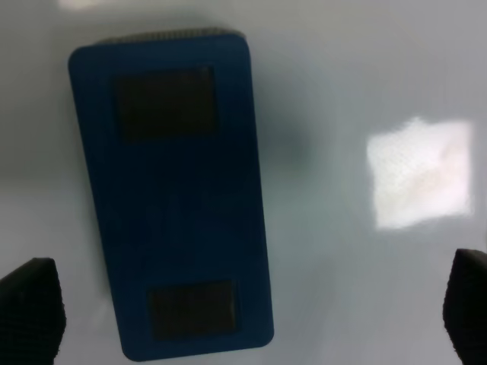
Centering the tool tip on the eraser seen at (171, 206) calls for a sideways translation of 1.1 inches left.
In the pointing direction, the distance still to close between the jaws and the eraser seen at (171, 206) is 1.6 inches.
